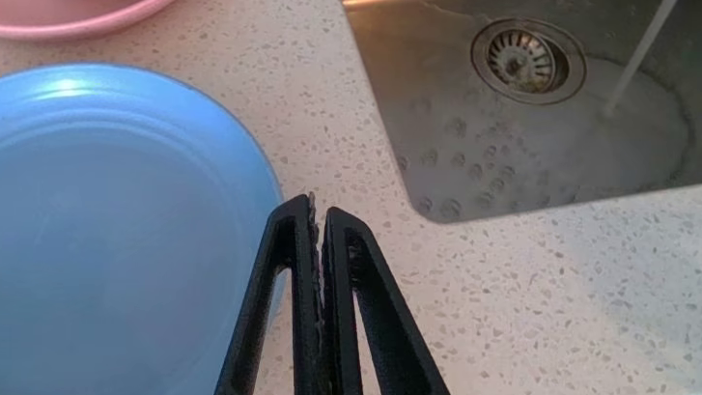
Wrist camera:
* **the spot at pixel (594, 268)–the light-blue plate seen at (37, 268) distance (cm):** 26.3
* **the light-blue plate seen at (37, 268) or the spot at pixel (594, 268) farther away:** spot at pixel (594, 268)
* **camera-to-spot at pixel (238, 49) distance (cm):** 36.8
* **the spot at pixel (48, 26) / the spot at pixel (20, 167) distance (cm):** 8.0
* **sensor-to-spot at pixel (585, 78) distance (cm):** 71.3
